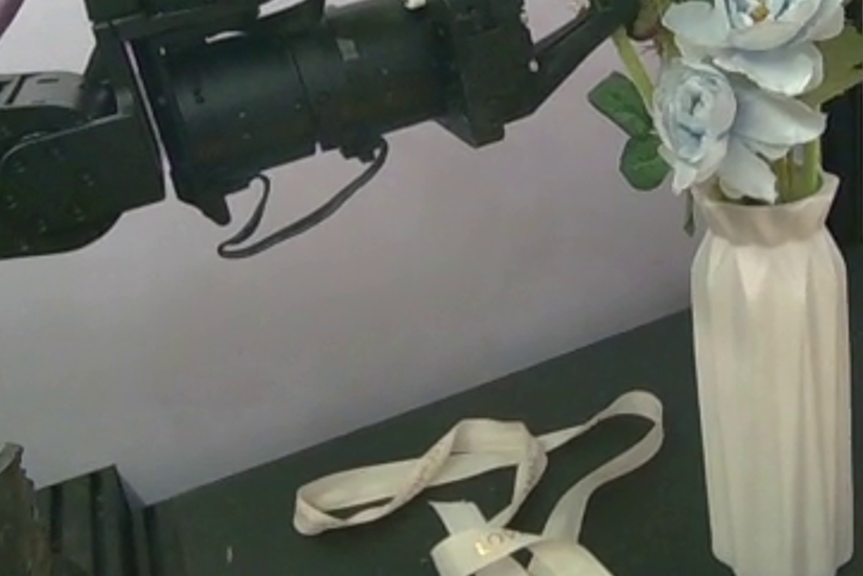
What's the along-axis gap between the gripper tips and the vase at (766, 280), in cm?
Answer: 32.2 cm.
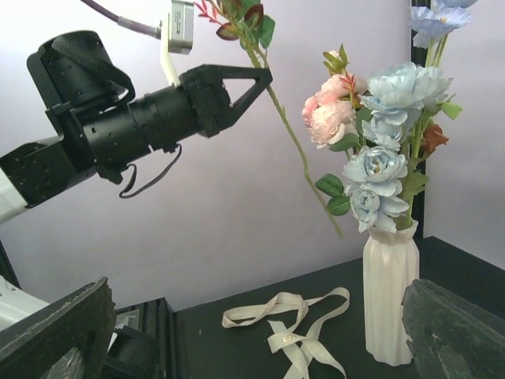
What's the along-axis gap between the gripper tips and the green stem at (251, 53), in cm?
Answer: 30.0 cm.
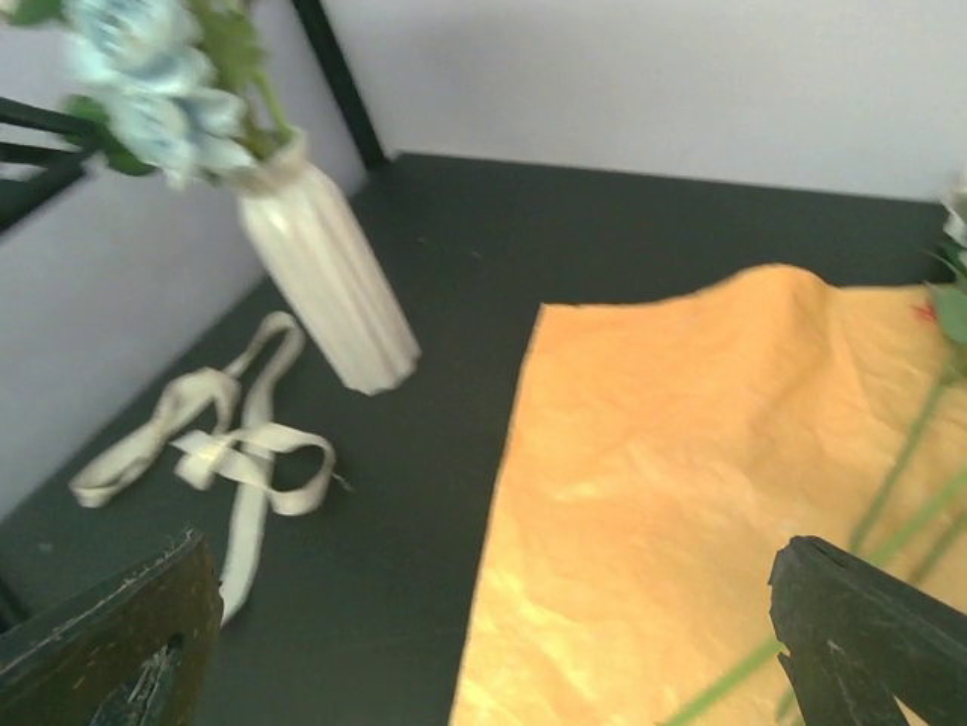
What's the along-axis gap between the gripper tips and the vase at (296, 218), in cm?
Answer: 36.3 cm.
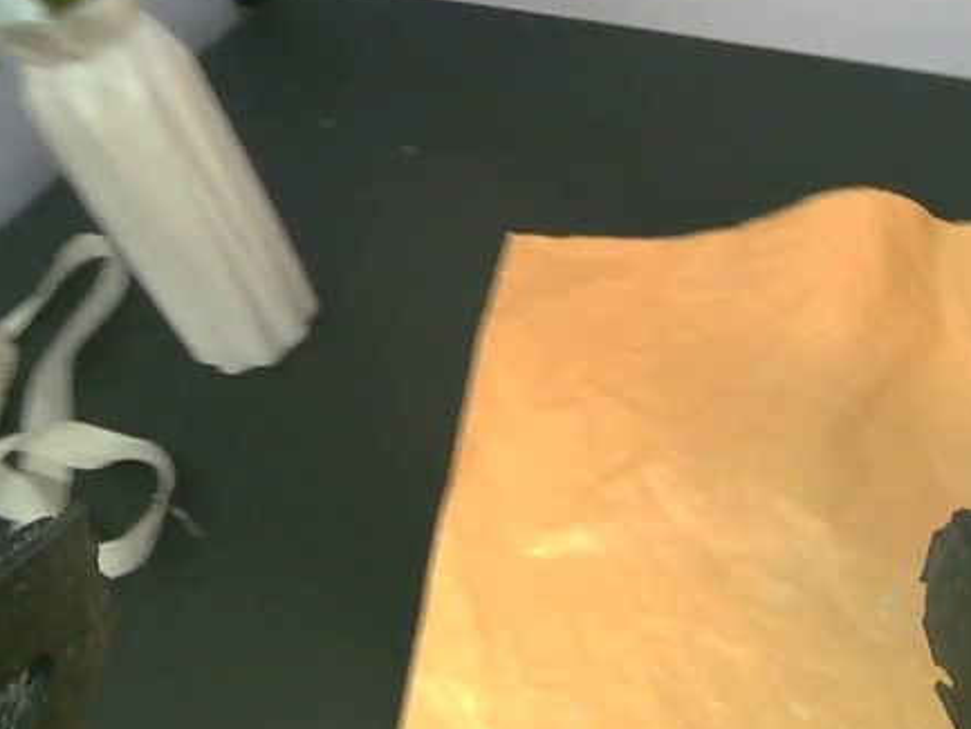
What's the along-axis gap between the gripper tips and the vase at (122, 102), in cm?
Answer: 30.9 cm.
